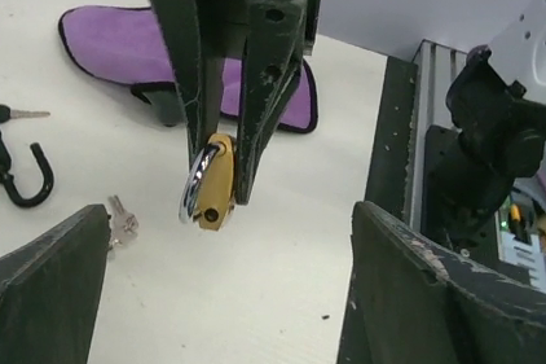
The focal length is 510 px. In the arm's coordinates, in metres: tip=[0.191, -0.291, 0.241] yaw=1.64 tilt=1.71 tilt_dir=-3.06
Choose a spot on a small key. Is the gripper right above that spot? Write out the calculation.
Small key: at (0, 113)
Where the gripper would land: below the picture
Error right in the picture: about -0.197 m
Error up in the picture: about 0.282 m
Picture right, in the arm's axes = (cos(yaw), sin(yaw)) = (cos(1.64), sin(1.64)) = (-0.069, 0.998)
Picture up, in the arm's axes = (-sin(yaw), cos(yaw)) = (-0.998, -0.069)
Move = error right * picture right + error up * picture up = -0.197 * (-0.069, 0.998) + 0.282 * (-0.998, -0.069) = (-0.268, -0.216) m
Goal = tip + move = (0.191, -0.291) + (-0.268, -0.216) = (-0.077, -0.507) m
Distance to move = sqrt((-0.268)^2 + (-0.216)^2) = 0.344 m
Lined up (within 0.02 m)? 0.344 >= 0.02, so no
